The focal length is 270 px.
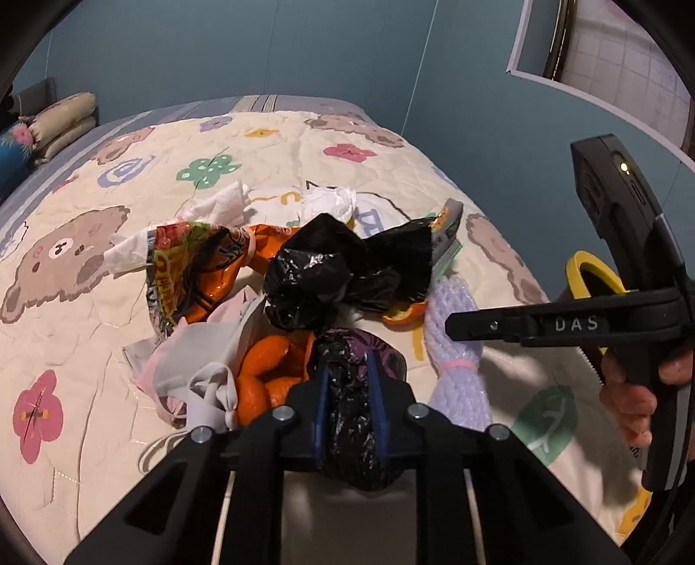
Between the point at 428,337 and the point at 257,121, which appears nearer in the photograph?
the point at 428,337

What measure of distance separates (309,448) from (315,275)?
9.7cm

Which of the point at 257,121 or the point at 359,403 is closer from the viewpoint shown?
the point at 359,403

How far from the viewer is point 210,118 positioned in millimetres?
477

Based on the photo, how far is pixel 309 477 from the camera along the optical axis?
11.3 centimetres

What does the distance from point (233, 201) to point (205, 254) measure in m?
0.099

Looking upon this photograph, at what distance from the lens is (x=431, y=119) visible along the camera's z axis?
111.0cm

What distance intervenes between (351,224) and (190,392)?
209 mm

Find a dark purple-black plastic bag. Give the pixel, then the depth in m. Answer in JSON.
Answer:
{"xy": [352, 417], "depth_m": 0.099}

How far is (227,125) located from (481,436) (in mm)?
626

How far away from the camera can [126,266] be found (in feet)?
0.590

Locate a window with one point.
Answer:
(608, 44)

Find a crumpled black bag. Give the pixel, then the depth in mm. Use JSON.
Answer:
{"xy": [322, 270], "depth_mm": 146}

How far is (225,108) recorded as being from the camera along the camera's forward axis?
2.834 feet

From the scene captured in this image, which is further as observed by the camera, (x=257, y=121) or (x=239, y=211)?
(x=257, y=121)

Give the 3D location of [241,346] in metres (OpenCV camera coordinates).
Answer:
(-0.056, 0.027, 0.131)

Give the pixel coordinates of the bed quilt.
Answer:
(78, 339)

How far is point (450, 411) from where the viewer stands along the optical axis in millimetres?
118

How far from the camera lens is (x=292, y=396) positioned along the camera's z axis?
0.296 ft

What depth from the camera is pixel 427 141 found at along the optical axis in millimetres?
1189

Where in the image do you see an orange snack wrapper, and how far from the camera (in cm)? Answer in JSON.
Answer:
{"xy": [196, 265], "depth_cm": 14.5}

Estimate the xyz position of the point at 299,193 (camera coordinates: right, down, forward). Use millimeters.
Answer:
(-56, -121, 296)
